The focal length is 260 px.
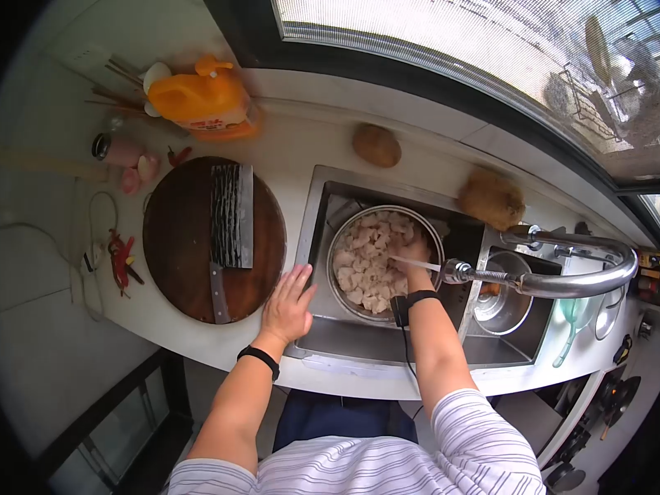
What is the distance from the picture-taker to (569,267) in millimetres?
495

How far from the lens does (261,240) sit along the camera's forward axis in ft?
1.499

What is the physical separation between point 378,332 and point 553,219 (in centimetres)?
60.3

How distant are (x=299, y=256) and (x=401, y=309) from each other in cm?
24.1

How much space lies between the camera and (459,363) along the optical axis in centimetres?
35.0

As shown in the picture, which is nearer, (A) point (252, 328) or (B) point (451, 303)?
(A) point (252, 328)

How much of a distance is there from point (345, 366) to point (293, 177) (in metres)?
0.417

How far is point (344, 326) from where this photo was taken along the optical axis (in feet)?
2.340

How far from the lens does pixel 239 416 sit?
0.901 feet

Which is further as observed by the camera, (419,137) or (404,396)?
(404,396)

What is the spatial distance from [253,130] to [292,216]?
0.195 meters

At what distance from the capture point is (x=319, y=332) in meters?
0.672

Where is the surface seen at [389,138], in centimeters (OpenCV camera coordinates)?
(10.6, -19.8, 42.2)

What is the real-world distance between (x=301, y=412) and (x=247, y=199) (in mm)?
514

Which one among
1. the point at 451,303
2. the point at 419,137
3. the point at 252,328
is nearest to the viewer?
the point at 419,137

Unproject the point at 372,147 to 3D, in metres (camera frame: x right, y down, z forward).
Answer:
(0.072, -0.177, 0.420)

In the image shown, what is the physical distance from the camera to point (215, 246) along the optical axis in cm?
44.8

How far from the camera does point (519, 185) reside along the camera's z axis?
427 millimetres

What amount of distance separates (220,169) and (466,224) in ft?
2.200

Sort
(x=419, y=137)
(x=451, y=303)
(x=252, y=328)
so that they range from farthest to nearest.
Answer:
(x=451, y=303), (x=252, y=328), (x=419, y=137)

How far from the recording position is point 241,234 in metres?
0.450

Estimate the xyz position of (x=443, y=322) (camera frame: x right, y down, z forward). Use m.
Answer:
(0.208, 0.140, 0.424)
